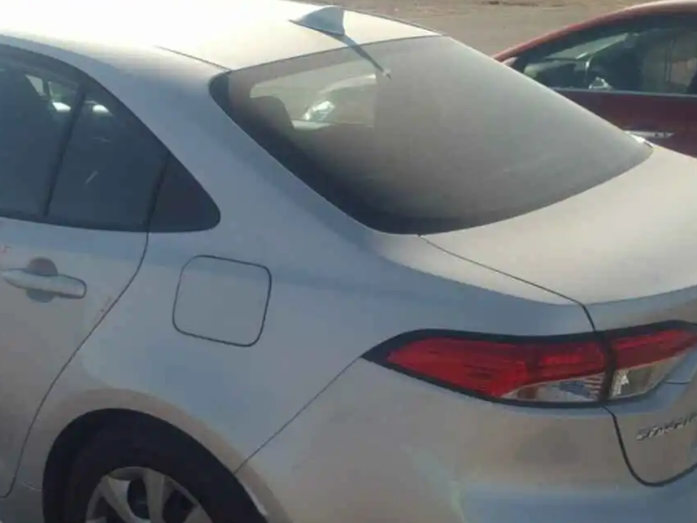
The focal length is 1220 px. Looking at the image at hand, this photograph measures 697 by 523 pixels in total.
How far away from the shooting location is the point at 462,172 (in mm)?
3096

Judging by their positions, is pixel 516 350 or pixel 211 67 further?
pixel 211 67

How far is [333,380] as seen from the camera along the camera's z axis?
2603mm

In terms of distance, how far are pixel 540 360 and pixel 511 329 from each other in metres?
0.08

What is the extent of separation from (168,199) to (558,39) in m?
4.15

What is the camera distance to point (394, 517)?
258cm

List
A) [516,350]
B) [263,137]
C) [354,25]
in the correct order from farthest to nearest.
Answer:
1. [354,25]
2. [263,137]
3. [516,350]

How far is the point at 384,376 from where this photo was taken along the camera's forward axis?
2563mm

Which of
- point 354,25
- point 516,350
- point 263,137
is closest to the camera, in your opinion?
point 516,350

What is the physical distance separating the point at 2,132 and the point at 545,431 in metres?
1.77

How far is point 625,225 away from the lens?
9.87ft

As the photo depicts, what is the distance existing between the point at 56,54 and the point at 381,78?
903mm

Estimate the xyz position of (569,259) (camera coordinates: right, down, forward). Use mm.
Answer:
(484, -2, 2735)

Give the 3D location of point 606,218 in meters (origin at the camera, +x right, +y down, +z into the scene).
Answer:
(0.63, -0.10, 3.05)

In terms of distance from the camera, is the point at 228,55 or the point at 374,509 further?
the point at 228,55

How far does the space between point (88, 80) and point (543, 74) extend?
4013mm

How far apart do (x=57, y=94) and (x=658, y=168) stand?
173cm

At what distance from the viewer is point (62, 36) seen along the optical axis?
11.1 ft

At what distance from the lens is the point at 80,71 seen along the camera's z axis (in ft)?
10.6

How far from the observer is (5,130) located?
11.1 feet

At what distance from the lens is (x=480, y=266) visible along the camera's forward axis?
2.65 meters

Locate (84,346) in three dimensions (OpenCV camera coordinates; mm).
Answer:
(-656, 209, 2973)

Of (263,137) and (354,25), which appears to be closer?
(263,137)
